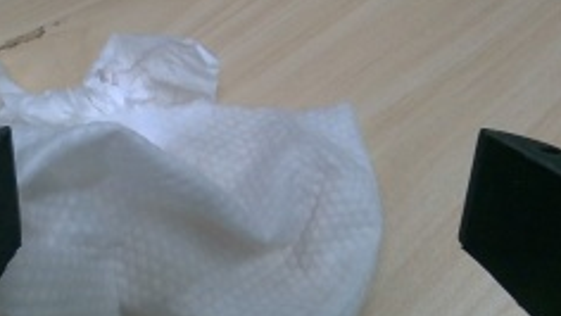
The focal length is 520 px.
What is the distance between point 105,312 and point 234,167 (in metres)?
0.063

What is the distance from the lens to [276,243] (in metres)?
0.162

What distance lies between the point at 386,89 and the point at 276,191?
0.065 m

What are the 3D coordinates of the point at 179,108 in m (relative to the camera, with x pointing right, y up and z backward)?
(-0.034, 0.017, -0.169)

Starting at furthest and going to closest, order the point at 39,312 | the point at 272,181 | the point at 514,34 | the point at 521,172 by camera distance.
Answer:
the point at 514,34
the point at 272,181
the point at 39,312
the point at 521,172

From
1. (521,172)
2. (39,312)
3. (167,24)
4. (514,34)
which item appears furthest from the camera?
(514,34)

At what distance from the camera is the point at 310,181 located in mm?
172

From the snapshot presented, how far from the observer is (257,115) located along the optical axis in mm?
185

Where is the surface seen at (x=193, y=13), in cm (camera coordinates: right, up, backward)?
(-3.7, 6.2, -21.4)

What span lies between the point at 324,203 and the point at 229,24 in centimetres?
8.9

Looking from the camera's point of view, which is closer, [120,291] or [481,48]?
[120,291]

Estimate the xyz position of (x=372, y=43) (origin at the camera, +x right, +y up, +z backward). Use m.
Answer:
(0.037, 0.047, -0.217)

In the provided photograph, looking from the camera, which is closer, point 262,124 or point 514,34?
point 262,124

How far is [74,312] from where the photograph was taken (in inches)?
5.23

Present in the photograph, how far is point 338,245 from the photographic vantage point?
6.47 inches

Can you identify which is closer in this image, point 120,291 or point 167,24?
point 120,291

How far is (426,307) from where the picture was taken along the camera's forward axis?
163 mm

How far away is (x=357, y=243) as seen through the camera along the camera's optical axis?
166 millimetres

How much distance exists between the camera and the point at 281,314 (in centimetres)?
14.6

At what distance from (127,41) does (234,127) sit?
0.160 feet

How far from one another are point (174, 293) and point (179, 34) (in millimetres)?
108

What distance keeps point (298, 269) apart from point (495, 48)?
13.0 cm

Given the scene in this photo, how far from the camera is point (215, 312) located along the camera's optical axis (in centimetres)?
14.4
